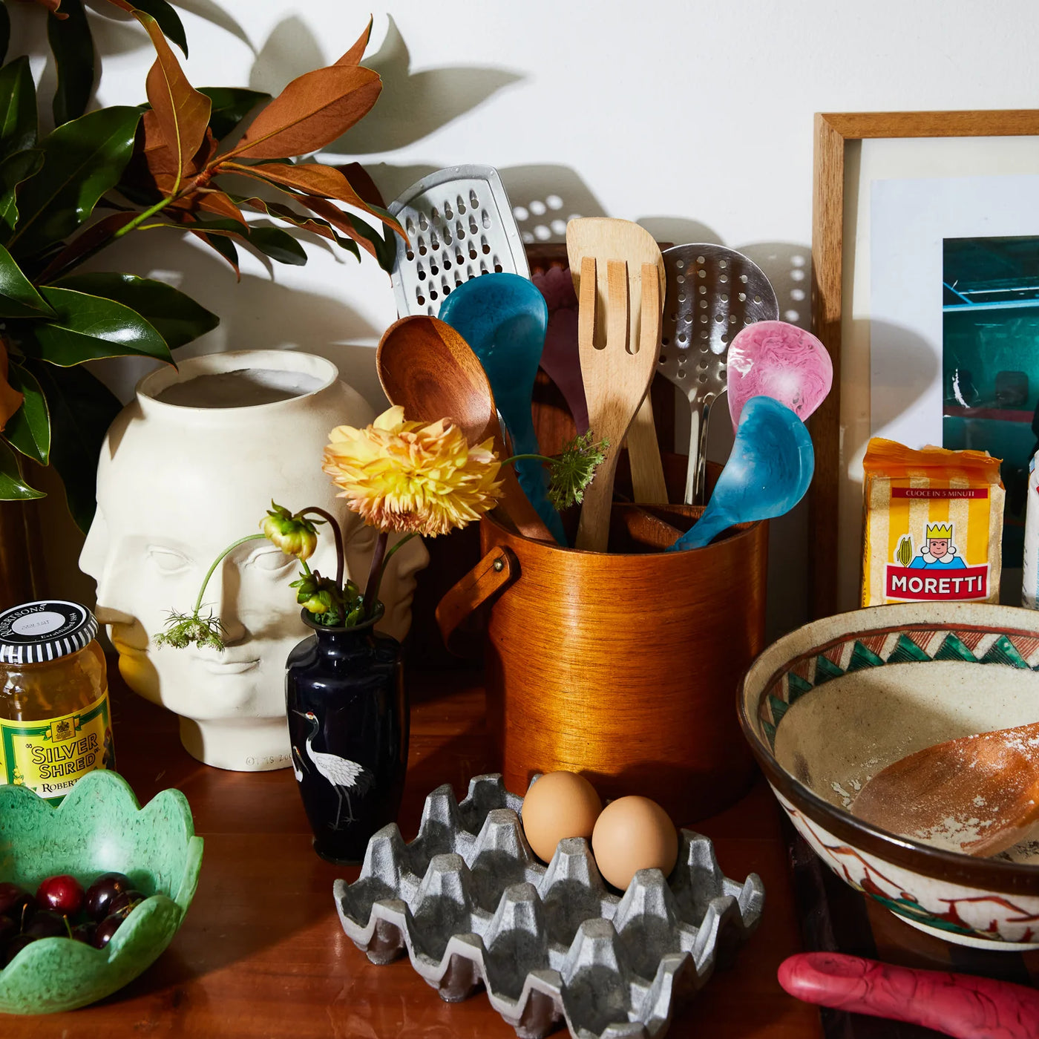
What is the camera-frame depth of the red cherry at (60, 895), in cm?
62.5
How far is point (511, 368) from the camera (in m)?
0.739
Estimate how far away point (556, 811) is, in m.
0.650
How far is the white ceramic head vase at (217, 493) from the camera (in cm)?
72.6
